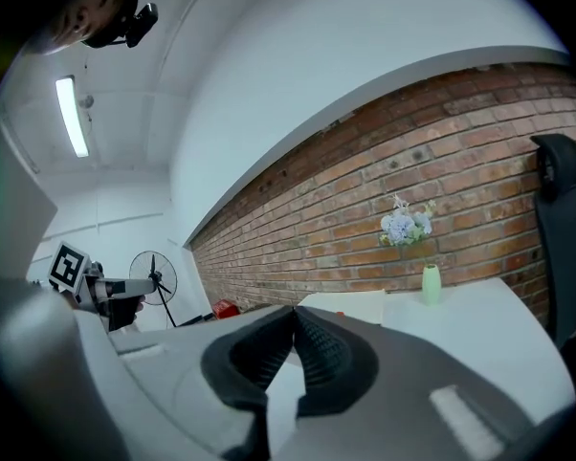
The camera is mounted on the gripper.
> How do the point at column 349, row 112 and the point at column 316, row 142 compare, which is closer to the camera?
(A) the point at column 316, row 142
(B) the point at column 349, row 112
B
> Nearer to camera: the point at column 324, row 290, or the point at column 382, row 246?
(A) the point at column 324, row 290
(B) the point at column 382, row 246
B
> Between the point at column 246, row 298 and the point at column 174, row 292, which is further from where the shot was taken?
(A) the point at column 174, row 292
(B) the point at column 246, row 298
A
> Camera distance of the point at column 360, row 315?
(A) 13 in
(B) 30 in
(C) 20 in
A
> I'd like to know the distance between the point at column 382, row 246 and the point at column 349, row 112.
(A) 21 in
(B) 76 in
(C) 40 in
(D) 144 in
A
